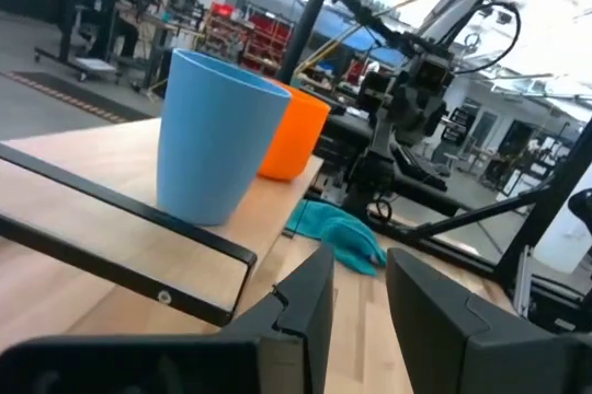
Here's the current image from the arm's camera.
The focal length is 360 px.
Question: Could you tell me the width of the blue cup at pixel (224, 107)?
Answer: About 67 mm

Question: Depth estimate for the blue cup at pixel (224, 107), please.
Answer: About 206 mm

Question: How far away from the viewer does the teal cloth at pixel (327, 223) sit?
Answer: About 650 mm

